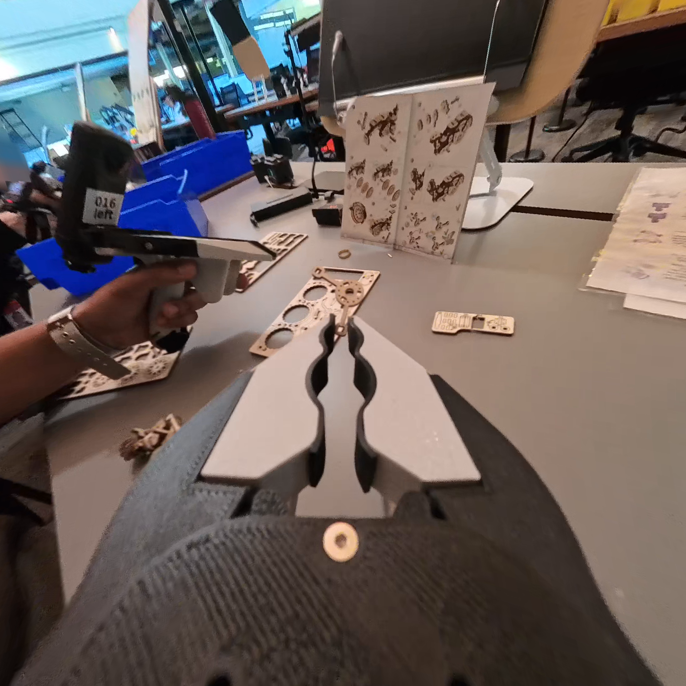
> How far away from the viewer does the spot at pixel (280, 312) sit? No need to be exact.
approximately 36 centimeters
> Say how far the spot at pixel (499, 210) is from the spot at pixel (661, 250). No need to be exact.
approximately 18 centimeters
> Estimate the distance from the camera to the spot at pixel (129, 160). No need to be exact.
approximately 27 centimeters
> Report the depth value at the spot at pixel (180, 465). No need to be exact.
approximately 7 centimeters
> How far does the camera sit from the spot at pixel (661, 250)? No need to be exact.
approximately 28 centimeters
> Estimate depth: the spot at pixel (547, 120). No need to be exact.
approximately 271 centimeters
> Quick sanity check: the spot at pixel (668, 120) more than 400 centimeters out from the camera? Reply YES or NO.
NO
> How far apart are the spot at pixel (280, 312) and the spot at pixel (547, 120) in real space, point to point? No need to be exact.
approximately 371 centimeters
